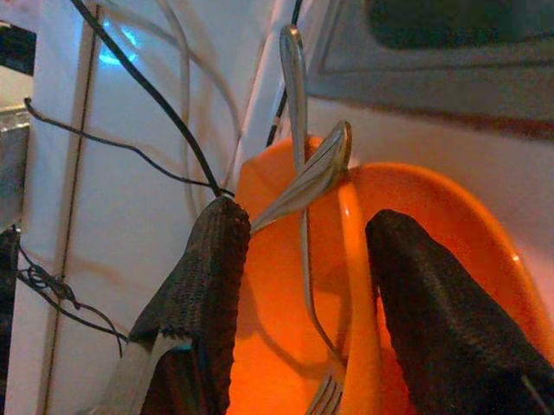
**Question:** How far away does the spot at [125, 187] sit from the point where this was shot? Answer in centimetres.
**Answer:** 37.6 cm

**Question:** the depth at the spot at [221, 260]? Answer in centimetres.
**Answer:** 7.6 cm

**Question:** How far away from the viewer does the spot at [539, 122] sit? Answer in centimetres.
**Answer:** 10.9 cm

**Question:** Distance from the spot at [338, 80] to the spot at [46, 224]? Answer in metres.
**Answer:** 0.328 m

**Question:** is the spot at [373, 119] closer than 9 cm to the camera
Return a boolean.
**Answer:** false

